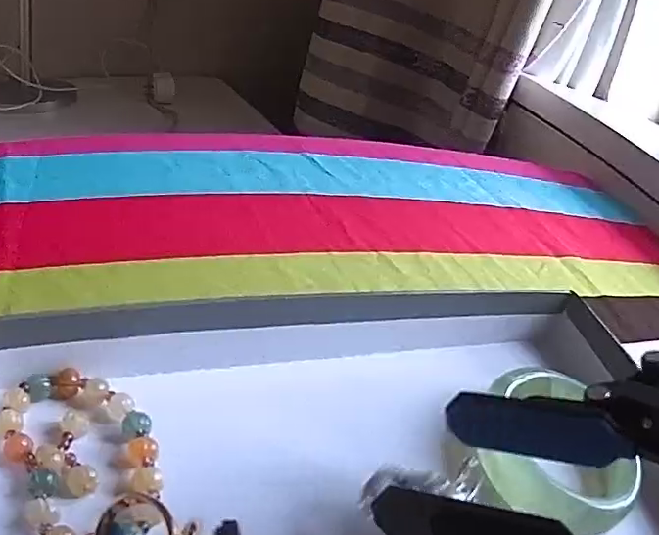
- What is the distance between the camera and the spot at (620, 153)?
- 23.4 in
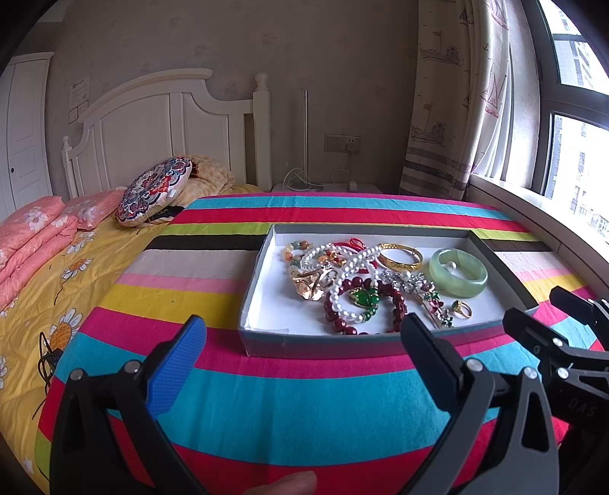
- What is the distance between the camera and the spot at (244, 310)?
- 6.4 in
